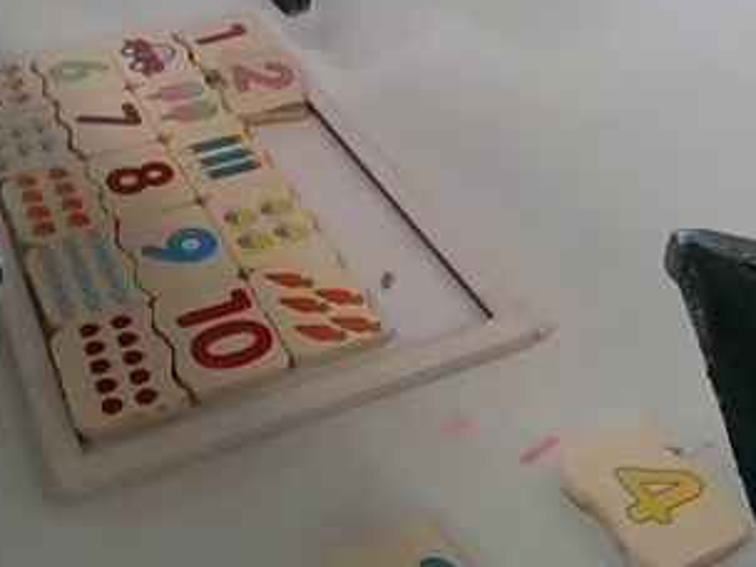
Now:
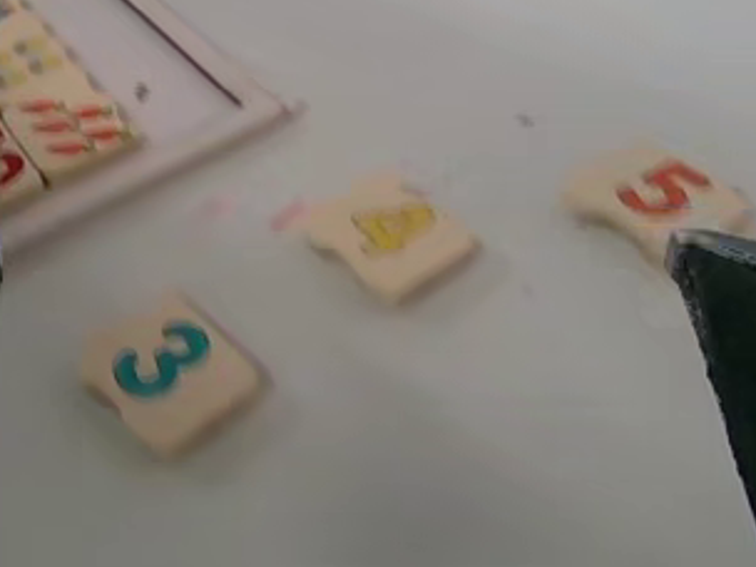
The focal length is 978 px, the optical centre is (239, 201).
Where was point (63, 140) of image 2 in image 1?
[311, 320]
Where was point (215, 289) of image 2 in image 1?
[468, 523]
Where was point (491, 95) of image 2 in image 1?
hidden
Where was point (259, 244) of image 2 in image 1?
[514, 480]
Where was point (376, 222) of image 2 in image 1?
[642, 484]
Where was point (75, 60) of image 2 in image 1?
[321, 233]
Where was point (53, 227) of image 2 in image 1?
[299, 416]
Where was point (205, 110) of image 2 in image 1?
[453, 314]
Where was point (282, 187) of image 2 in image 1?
[535, 419]
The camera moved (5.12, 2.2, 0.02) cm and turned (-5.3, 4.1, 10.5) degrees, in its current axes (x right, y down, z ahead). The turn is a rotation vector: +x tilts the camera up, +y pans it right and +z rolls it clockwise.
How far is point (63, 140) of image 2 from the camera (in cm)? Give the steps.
Same point in image 1: (311, 320)
Lens distortion: small
Without the rotation = (311, 320) rotated by (5.3, -4.1, -10.5) degrees = (253, 221)
Parallax in x = 253 - 63 = 190 px
Pixels from centre = 253 - 239 = 14 px
Depth = (focal length × move right - pixels from centre × move ahead) / parallax = (978 × 5.12 - 14 × 0.02) / 190 = (5007.36 - 0.28) / 190 = 5007.08 / 190 = 26.4 cm
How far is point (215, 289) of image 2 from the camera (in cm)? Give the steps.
Same point in image 1: (468, 523)
Lens distortion: small
Without the rotation = (468, 523) rotated by (5.3, -4.1, -10.5) degrees = (435, 383)
Parallax in x = 435 - 215 = 220 px
Pixels from centre = 435 - 239 = 196 px
Depth = (focal length × move right - pixels from centre × move ahead) / parallax = (978 × 5.12 - 196 × 0.02) / 220 = (5007.36 - 3.92) / 220 = 5003.44 / 220 = 22.7 cm
